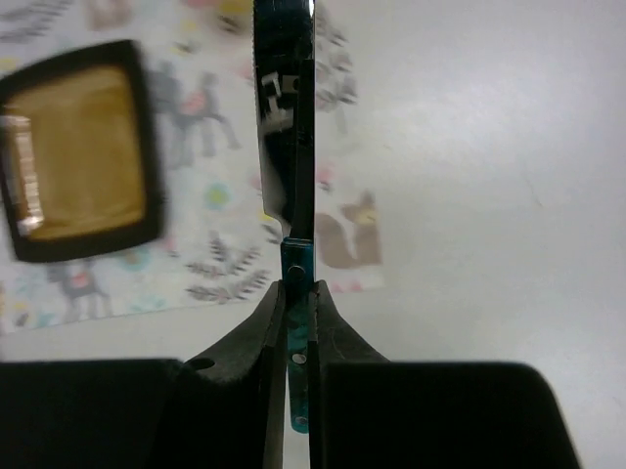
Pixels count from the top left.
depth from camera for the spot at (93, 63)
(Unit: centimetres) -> Approximately 38.0 centimetres.
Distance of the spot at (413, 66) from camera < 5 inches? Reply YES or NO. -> NO.
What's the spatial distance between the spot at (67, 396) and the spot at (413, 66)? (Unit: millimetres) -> Approximately 328 millimetres.
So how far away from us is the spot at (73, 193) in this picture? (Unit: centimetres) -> Approximately 39.6 centimetres.
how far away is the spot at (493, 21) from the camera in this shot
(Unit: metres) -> Approximately 0.290 metres.
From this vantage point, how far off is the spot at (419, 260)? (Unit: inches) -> Approximately 12.4 inches.
